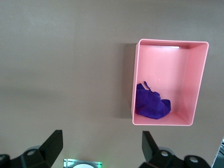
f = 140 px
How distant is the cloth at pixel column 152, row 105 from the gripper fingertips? 43.7 centimetres.
